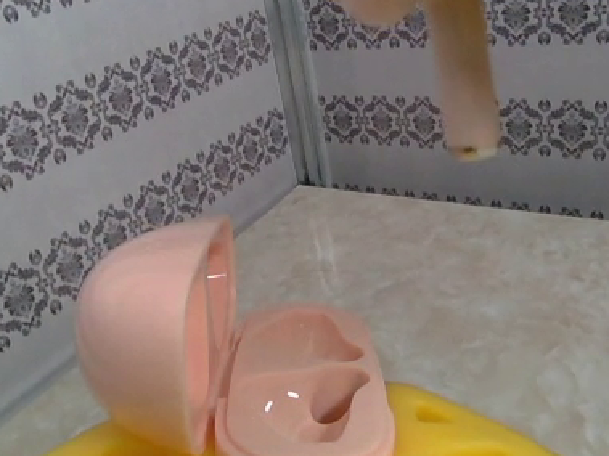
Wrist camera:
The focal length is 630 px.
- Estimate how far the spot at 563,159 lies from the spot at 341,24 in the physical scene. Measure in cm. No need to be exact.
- Approx. 32 centimetres.
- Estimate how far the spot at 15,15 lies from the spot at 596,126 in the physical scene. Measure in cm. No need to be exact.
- Approx. 60 centimetres.
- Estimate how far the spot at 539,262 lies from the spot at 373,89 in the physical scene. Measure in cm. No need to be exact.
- Approx. 33 centimetres.
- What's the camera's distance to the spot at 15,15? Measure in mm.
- Approx. 534 millimetres.
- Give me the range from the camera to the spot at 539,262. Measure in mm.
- Approx. 619 millimetres.
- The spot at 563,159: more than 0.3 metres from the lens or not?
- Yes.
